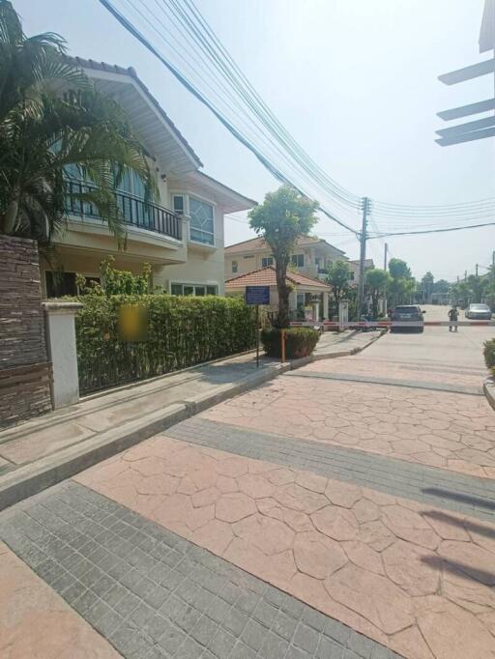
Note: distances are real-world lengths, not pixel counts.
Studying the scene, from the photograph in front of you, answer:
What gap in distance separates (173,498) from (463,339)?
18.3m

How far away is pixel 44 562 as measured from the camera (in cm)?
232

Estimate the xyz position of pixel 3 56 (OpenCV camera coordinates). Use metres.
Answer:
(-2.97, -3.32, 3.88)

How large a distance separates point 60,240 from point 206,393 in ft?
19.0

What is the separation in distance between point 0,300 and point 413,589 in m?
5.16

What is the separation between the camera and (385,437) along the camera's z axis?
429 cm

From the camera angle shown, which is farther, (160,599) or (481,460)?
(481,460)

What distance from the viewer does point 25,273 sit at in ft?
14.5

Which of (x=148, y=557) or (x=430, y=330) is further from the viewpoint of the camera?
(x=430, y=330)

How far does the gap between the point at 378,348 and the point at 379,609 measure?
43.2 ft

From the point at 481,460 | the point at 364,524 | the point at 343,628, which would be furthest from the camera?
the point at 481,460

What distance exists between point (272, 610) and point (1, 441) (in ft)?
12.4

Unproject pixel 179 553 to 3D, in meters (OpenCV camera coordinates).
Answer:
(-0.50, 1.66, 2.36)

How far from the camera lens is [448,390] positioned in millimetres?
6441

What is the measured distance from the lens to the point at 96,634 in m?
1.80

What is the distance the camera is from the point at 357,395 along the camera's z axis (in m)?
6.24

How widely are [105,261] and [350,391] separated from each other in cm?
643

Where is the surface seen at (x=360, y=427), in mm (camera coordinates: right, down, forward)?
(1635, 1425, 4629)

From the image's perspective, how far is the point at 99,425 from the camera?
4418 mm

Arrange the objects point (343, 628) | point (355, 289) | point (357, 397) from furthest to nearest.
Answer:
point (355, 289)
point (357, 397)
point (343, 628)

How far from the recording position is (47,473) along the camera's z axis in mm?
3285

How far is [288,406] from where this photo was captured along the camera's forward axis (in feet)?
18.5

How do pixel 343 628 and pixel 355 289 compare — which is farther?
pixel 355 289
